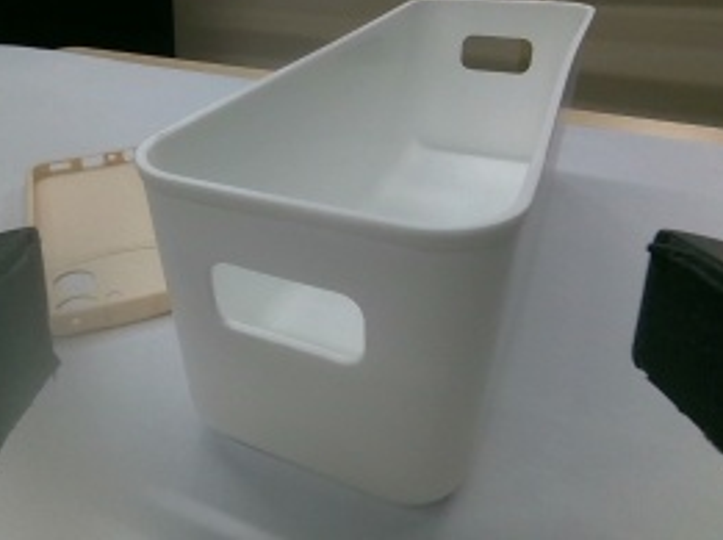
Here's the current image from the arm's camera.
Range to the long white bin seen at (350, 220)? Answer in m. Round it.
0.12 meters

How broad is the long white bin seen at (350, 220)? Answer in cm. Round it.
9 centimeters

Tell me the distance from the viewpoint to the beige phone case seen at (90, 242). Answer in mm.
303 millimeters

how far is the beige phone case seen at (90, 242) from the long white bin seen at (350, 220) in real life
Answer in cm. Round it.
21 centimeters

